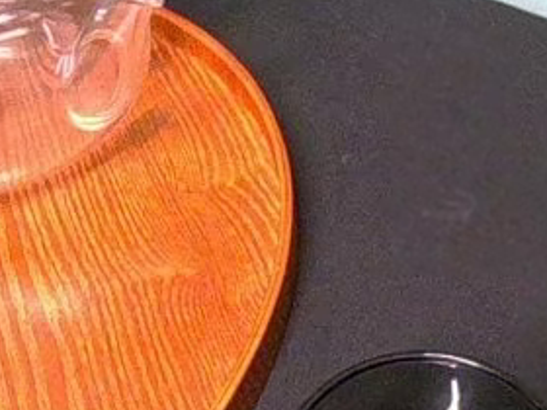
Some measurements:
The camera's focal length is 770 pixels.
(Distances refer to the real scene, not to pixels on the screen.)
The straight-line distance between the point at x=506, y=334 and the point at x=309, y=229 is 83 millimeters.
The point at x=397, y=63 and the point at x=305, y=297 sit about 138 millimeters from each other.
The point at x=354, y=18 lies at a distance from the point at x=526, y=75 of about 91 millimeters.
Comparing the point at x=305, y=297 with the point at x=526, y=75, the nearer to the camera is the point at x=305, y=297.
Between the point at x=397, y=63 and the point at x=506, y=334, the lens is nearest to the point at x=506, y=334.
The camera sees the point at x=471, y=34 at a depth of 362 millimeters.
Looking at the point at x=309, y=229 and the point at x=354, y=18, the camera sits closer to the point at x=309, y=229.
